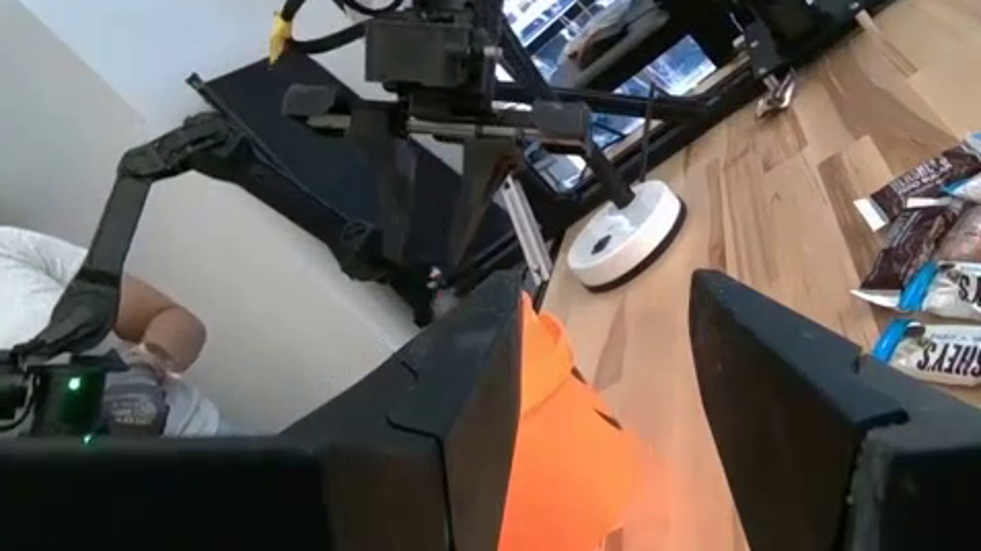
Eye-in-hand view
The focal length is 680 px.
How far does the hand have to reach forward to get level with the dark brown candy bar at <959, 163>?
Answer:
272 millimeters
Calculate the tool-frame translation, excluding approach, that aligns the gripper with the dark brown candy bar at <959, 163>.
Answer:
right 227 millimeters, then down 69 millimeters
